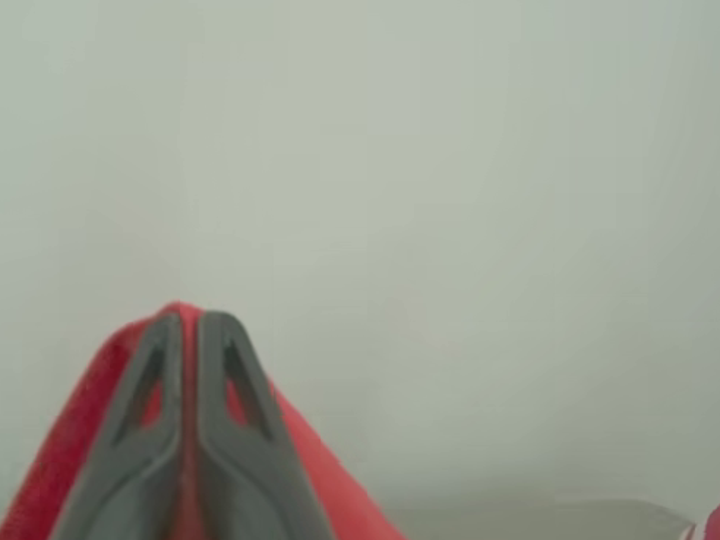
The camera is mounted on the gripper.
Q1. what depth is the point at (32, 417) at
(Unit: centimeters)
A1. approx. 46.7 centimeters

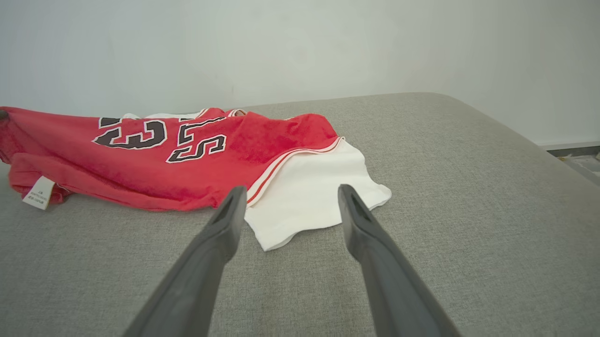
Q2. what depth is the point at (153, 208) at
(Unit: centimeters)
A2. approx. 23.3 centimeters

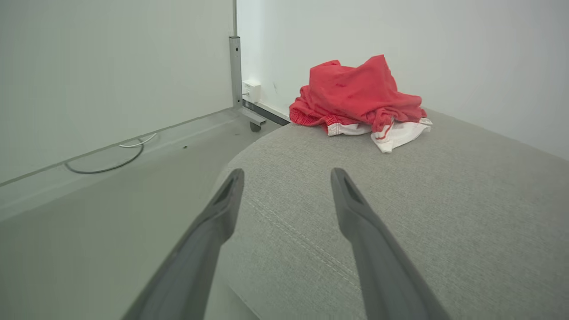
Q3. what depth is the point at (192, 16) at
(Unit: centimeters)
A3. approx. 66.0 centimeters

